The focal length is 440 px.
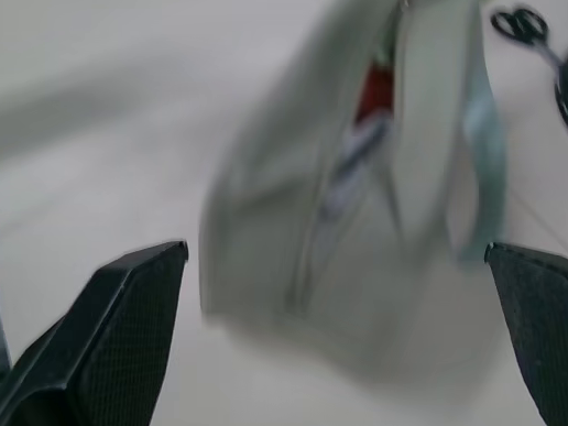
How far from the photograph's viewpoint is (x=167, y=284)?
8.9 cm

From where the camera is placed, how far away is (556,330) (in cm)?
7.4

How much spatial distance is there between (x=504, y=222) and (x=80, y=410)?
0.347 metres

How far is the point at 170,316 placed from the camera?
0.297 ft

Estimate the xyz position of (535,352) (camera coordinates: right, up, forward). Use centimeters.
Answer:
(4.8, -2.7, 8.1)

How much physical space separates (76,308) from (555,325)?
80mm

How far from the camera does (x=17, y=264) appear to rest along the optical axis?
307mm

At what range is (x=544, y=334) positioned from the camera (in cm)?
7.8

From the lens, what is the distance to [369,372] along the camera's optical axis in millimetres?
258

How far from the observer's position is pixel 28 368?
58mm

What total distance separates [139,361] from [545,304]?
0.073 metres

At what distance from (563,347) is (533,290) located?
0.044 feet

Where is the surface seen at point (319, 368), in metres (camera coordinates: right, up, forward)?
(0.022, -0.094, 0.259)

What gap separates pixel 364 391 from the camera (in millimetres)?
254

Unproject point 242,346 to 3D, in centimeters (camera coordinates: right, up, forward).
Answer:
(-2.5, -8.0, 25.9)

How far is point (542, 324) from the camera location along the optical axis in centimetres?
7.9
